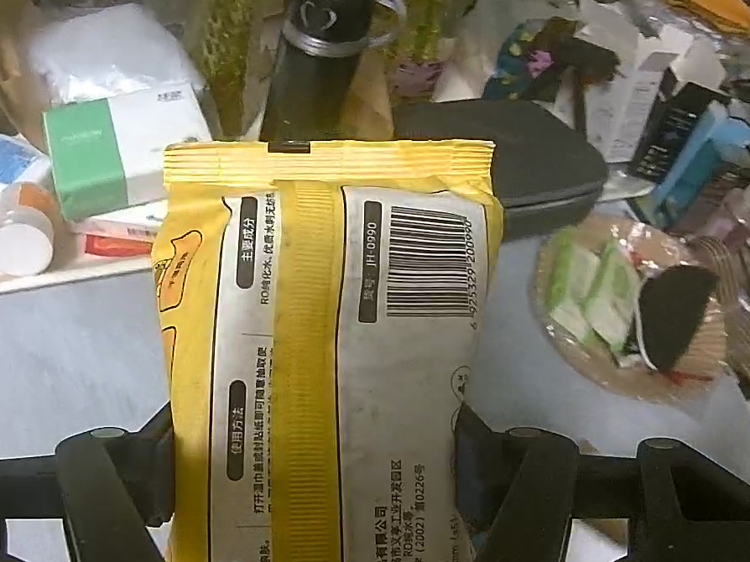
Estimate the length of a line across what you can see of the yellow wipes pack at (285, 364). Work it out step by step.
Physical size: about 6.3 cm
Endpoints: (164, 365), (468, 363)
Apparent size = sqrt((468 - 164)^2 + (365 - 363)^2) = 304 px
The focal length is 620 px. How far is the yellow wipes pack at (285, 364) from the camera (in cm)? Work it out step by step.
Distance = focal length * physical size / apparent size = 620 * 6.3 / 304 = 12.8 cm
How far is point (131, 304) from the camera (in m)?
0.479
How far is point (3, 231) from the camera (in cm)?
42.6
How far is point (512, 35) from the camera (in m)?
0.657
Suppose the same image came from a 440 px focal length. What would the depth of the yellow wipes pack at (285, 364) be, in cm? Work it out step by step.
Distance = focal length * physical size / apparent size = 440 * 6.3 / 304 = 9.1 cm
